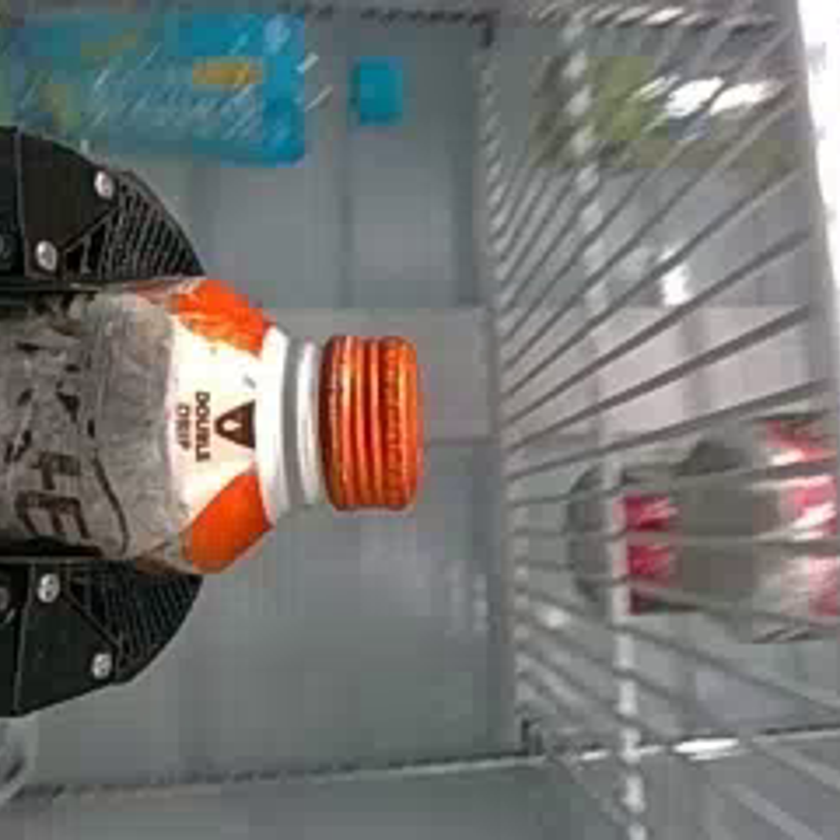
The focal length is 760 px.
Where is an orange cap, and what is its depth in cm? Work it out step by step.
Location: (372, 369)
Opposite edges: (320, 423), (418, 423)
Apparent span = 418 − 320 = 98 px
Real span ≈ 2.0 cm
Distance = focal length × real span ÷ apparent span = 760 × 2.0 ÷ 98 = 15.5 cm
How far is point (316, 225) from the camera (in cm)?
50.0
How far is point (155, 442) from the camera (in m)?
0.140
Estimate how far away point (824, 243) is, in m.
0.154
